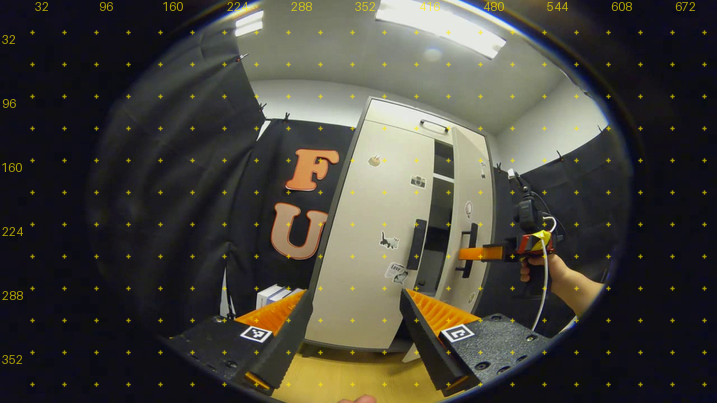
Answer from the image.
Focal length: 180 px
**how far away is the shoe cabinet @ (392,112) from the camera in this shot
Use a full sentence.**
The z-distance from the camera to the shoe cabinet @ (392,112) is 585 millimeters.

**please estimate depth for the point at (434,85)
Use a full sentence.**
From where the picture was taken, the point at (434,85) is about 1888 millimeters away.

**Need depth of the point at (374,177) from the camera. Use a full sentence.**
The point at (374,177) is at a depth of 491 millimeters.

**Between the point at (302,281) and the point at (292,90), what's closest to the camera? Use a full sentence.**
In the depth comparison of the point at (302,281) and the point at (292,90), the closer one is the point at (302,281).

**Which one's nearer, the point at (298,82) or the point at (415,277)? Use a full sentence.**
In this photo, of the point at (298,82) and the point at (415,277), the one closer to the camera is the point at (415,277).

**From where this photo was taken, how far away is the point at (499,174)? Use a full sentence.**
The estimated depth of the point at (499,174) from the camera is 1004 millimeters.

